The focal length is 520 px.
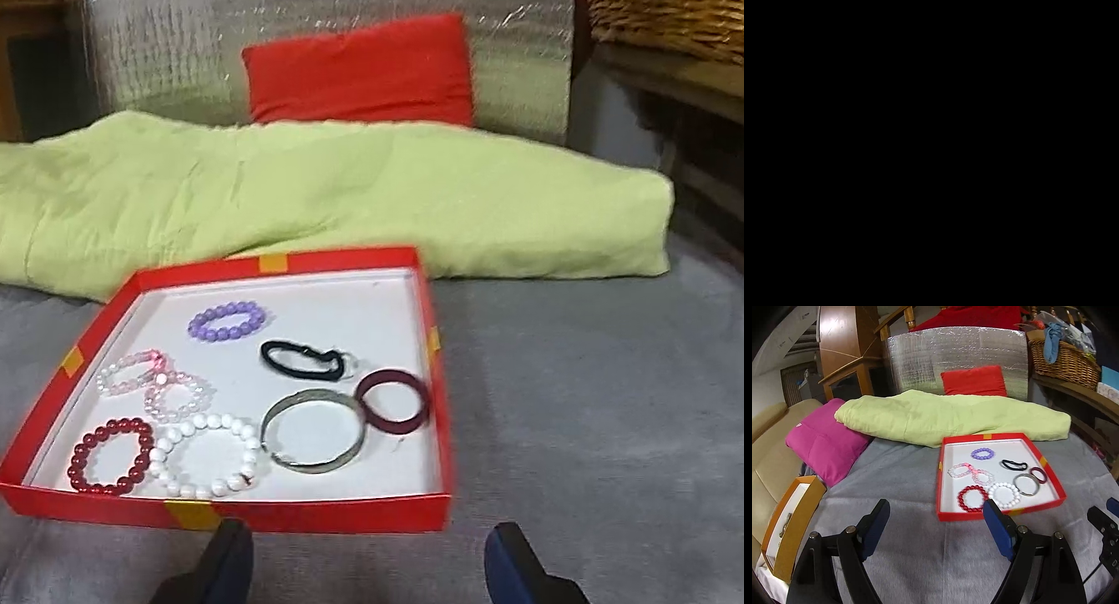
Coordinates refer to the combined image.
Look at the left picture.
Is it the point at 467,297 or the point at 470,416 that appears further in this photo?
the point at 467,297

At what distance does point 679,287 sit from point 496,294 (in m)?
0.204

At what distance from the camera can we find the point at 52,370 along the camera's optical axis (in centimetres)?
37.2

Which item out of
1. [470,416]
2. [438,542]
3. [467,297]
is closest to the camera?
[438,542]

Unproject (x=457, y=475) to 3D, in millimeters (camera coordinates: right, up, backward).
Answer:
(48, -94, -266)

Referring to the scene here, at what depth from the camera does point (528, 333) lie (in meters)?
0.387

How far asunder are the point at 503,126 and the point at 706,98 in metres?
0.447

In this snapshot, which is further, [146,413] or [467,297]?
[467,297]

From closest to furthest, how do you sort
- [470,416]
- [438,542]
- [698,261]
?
[438,542]
[470,416]
[698,261]

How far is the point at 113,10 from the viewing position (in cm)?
84.4

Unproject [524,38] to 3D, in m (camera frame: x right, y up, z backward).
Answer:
(0.282, 0.514, -0.855)

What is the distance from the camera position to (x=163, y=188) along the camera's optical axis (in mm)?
478

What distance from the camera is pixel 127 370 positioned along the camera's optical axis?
0.357 m

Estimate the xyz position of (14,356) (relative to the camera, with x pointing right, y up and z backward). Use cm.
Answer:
(-33.1, -3.6, -39.1)

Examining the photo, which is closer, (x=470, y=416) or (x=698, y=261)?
(x=470, y=416)

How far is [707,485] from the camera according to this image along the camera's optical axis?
248 mm

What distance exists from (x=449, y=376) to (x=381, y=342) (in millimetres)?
57

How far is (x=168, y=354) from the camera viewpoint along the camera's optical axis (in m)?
0.372

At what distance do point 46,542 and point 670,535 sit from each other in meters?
0.352

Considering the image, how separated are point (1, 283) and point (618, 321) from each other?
0.652 meters

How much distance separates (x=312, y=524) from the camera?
229 mm

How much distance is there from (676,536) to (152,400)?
333mm

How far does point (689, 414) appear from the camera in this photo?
0.302 m
